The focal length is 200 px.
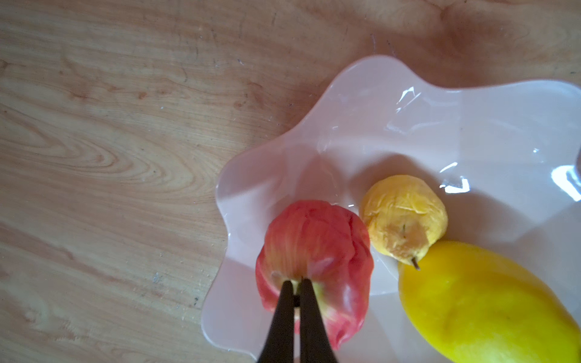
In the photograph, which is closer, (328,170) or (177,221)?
(328,170)

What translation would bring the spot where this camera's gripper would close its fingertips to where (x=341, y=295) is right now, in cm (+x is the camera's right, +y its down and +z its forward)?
(2.4, 0.6, 0.6)

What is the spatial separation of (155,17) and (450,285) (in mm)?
304

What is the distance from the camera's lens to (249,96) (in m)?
0.18

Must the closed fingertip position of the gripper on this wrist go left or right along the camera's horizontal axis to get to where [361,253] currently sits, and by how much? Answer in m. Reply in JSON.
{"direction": "right", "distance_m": 0.037}

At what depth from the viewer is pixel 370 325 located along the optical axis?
181 mm

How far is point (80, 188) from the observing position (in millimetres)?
216

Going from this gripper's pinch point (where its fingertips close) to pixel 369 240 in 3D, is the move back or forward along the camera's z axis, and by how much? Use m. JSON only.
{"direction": "forward", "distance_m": 0.027}

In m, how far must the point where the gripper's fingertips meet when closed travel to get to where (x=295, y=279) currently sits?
0.009

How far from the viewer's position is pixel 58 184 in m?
0.22

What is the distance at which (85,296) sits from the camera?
0.23m

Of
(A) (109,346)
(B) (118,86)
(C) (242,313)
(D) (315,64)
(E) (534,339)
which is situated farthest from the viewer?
(A) (109,346)

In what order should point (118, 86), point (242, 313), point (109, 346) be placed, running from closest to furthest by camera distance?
point (242, 313) → point (118, 86) → point (109, 346)

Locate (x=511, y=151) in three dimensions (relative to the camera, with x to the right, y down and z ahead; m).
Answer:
(0.134, -0.014, 0.124)

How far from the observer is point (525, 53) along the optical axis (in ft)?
0.50

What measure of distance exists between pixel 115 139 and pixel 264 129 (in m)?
0.16

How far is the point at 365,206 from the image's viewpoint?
5.70 inches

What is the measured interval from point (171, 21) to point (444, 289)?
0.949ft

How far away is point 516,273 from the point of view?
0.365 ft

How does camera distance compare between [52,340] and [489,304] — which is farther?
[52,340]

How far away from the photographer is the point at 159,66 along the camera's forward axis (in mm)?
191

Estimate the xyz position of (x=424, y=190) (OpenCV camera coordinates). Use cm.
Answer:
(8.2, 0.9, 12.8)

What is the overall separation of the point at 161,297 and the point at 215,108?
196mm

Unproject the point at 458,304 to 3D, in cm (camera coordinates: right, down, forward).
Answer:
(9.5, 7.0, 11.7)

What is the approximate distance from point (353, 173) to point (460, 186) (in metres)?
0.07

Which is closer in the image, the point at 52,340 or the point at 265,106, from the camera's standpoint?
the point at 265,106

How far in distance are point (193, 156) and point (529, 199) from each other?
257mm
